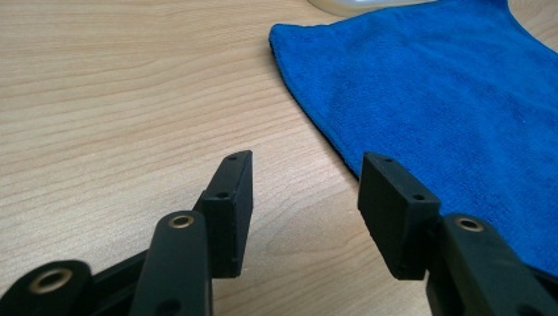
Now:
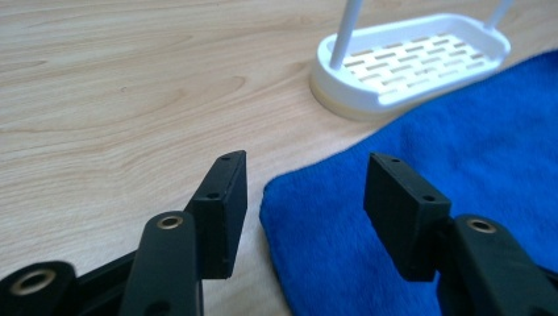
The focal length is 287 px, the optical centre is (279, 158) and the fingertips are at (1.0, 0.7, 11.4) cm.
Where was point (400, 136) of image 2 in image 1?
[367, 22]
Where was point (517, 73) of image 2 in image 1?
[460, 1]
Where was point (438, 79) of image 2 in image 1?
out of view
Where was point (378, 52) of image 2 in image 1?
out of view
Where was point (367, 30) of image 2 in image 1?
out of view
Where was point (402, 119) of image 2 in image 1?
[369, 14]
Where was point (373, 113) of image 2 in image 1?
[349, 8]
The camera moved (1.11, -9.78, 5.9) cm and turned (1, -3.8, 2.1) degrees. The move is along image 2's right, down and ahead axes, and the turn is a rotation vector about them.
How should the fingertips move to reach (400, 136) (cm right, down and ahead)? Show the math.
Match in image 1: (367, 22)
Lens distortion: small
With the camera's turn undone = (367, 22) rotated by (-1, 3.8, -2.1) degrees = (382, 22)
Parallax in y = 22 - 136 = -114 px
Pixels from centre = 22 - 158 = -136 px
Depth = (focal length * move down - pixels from centre * move ahead) / parallax = (287 * (-9.78) - (-136) * 5.9) / (-114) = (-2806.86 - (-802.4)) / (-114) = -2004.46 / (-114) = 17.6 cm
Right of the camera = (x - centre x) * depth / focal length = (400 - 279) * 17.6 / 287 = 7.4 cm
Down from the camera = (y - centre y) * depth / focal length = (136 - 158) * 17.6 / 287 = -1.3 cm
Offset = (right, down, depth) - fingertips = (7.4, -1.3, 17.6) - (1.0, 0.7, 11.4) = (6.4, -2.0, 6.2) cm
Between the fingers? no
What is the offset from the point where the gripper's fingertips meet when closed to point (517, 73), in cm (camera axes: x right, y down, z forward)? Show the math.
Match in image 1: (460, 1)
Lens distortion: small
With the camera's turn undone = (460, 1) rotated by (-1, 3.8, -2.1) degrees = (480, -6)
Parallax in y = -6 - 73 = -79 px
Pixels from centre = -6 - 158 = -164 px
Depth = (focal length * move down - pixels from centre * move ahead) / parallax = (287 * (-9.78) - (-164) * 5.9) / (-79) = (-2806.86 - (-967.6)) / (-79) = -1839.26 / (-79) = 23.3 cm
Right of the camera ≈ 19.6 cm
Down from the camera ≈ -7.0 cm
Offset = (right, down, depth) - fingertips = (19.6, -7.0, 23.3) - (1.0, 0.7, 11.4) = (18.6, -7.7, 11.9) cm
Between the fingers? no
